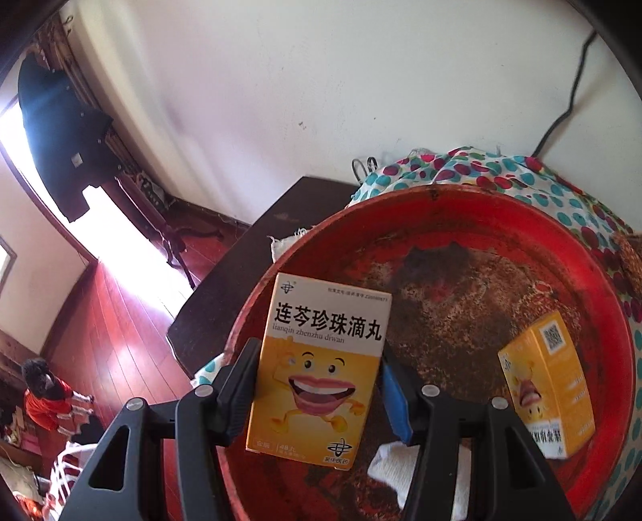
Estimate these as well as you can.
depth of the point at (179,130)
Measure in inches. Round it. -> 30 inches.
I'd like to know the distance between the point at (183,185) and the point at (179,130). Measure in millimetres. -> 571 millimetres.
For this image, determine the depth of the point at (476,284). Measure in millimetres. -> 170 millimetres.
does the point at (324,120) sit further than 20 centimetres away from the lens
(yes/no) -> Yes.
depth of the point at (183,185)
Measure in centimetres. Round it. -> 128 centimetres.
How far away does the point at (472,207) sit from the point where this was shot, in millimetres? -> 184 millimetres.
